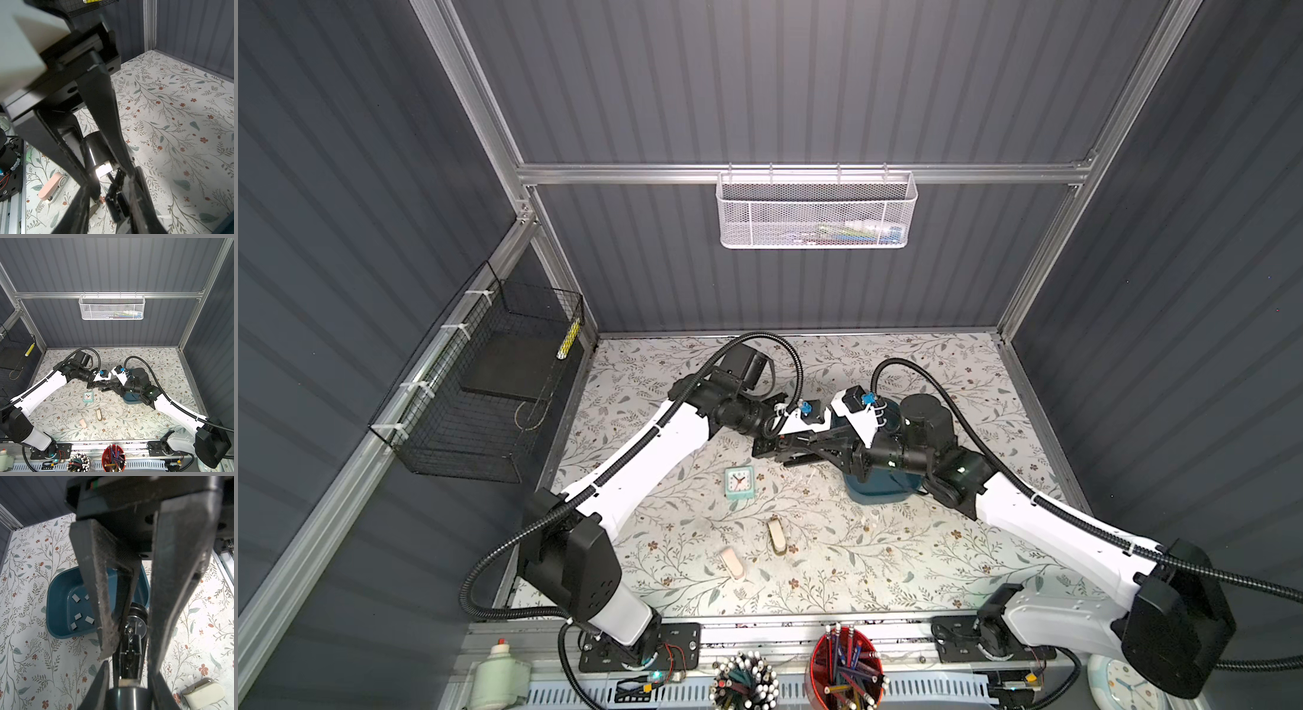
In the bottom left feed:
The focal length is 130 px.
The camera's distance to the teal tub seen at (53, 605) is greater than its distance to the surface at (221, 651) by 3.6 inches.
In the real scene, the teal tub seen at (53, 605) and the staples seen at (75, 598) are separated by 2.4 inches, point to point.
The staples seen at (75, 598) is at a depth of 15.3 inches.
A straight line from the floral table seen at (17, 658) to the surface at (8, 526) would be 22.6 inches long.
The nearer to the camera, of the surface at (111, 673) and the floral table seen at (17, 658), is the surface at (111, 673).
